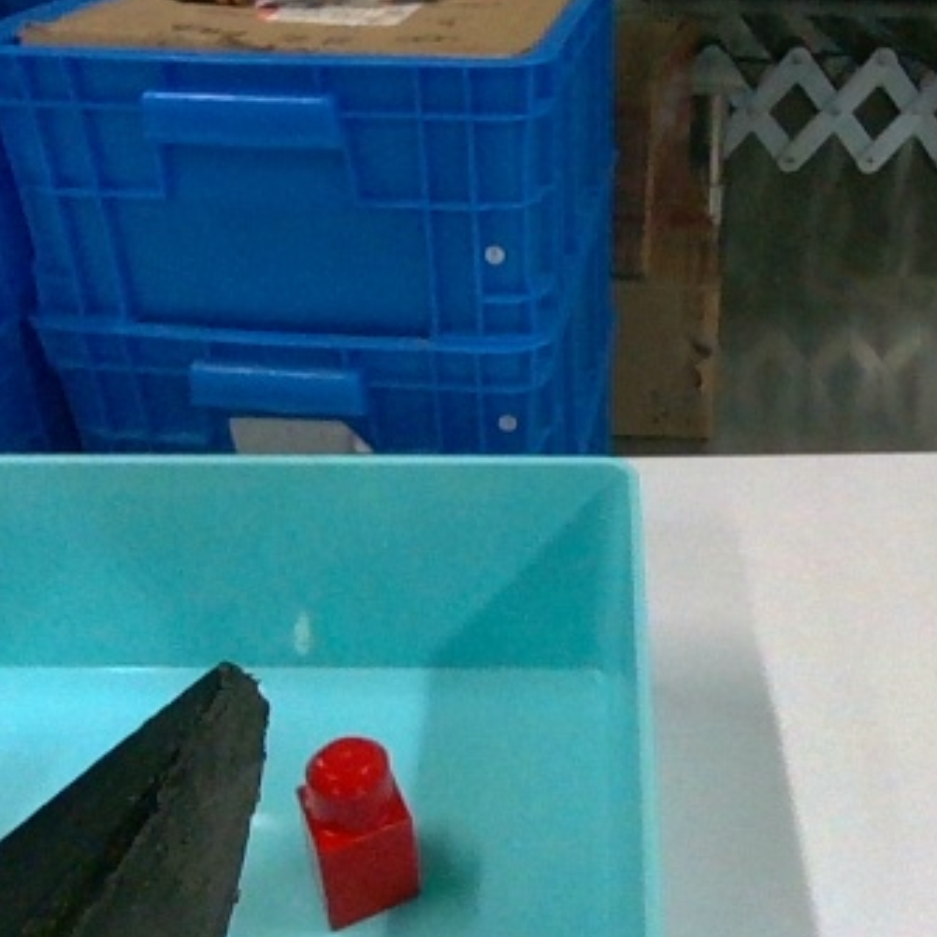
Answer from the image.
Q: In the wrist camera image, does the blue box seen at (x=214, y=189) need to be moved right or left to be at the small glossy red plastic block seen at (x=357, y=817)? Return JSON.
A: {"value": "right"}
Q: The blue box seen at (x=214, y=189) is the target. Does the small glossy red plastic block seen at (x=357, y=817) need to go farther from the camera or closer to it to reach it? Answer with one word. Return JSON.
A: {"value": "farther"}
Q: The blue box seen at (x=214, y=189) remains still. In the picture, must the small glossy red plastic block seen at (x=357, y=817) travel down or up to get to it? Return JSON.
A: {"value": "up"}
Q: The small glossy red plastic block seen at (x=357, y=817) wider than 1.3 centimeters? Return JSON.
A: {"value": true}
